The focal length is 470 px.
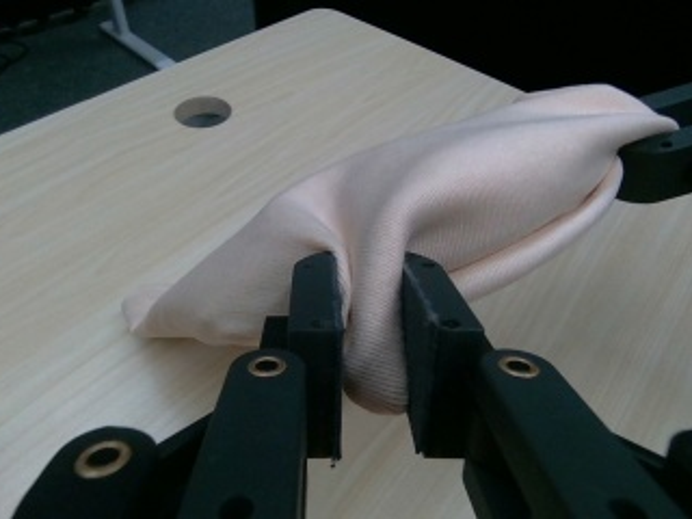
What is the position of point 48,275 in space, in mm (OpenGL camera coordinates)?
(-187, -10, -285)

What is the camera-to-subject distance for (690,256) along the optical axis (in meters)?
0.344

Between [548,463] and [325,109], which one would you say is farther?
[325,109]

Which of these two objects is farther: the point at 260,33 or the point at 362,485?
the point at 260,33

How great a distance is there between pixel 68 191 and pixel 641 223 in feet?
1.400

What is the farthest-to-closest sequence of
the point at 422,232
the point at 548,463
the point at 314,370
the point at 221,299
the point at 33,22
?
the point at 33,22, the point at 221,299, the point at 422,232, the point at 314,370, the point at 548,463

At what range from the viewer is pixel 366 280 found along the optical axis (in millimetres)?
97

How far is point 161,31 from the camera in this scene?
6.440ft

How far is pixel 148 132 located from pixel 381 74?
233mm

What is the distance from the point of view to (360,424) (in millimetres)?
244

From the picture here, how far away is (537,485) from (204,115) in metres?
0.412

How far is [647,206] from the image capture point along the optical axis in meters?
0.375

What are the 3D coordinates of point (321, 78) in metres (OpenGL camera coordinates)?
(-0.025, 0.177, -0.459)

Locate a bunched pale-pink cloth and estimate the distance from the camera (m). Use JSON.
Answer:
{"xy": [219, 308], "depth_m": 0.158}

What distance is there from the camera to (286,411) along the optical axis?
0.195 ft

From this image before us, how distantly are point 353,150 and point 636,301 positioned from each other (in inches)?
9.08

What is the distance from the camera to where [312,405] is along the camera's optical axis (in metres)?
0.078

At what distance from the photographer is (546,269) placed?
0.325 metres
